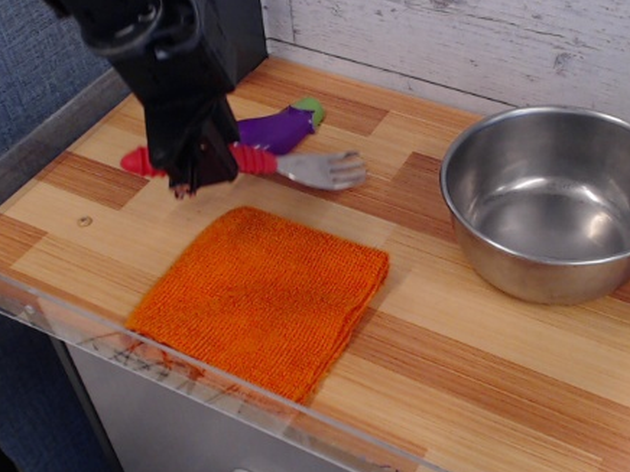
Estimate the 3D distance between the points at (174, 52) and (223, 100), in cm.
7.2
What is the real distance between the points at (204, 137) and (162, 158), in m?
0.030
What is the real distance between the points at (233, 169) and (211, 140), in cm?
3.0
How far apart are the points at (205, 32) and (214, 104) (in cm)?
7.6
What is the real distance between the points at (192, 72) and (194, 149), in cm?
4.2
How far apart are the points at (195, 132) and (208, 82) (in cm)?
2.8
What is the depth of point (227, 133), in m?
0.489
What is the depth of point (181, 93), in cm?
41.8
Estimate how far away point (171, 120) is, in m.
0.416
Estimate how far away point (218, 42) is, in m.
0.411
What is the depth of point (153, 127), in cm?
41.7
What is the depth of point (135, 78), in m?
0.407
